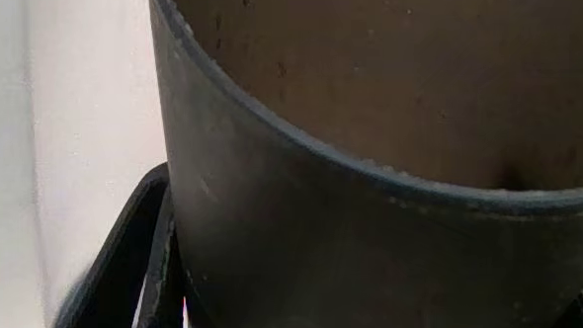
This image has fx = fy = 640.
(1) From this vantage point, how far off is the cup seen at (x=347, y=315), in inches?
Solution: 3.8 in.
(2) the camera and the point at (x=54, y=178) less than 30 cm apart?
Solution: Yep.
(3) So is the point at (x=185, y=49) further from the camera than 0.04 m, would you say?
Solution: Yep.
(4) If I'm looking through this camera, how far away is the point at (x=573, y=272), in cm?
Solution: 9.5 cm.
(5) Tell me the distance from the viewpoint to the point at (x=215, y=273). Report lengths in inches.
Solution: 4.5 in.
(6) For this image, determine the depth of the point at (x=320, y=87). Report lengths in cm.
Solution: 17.1 cm.
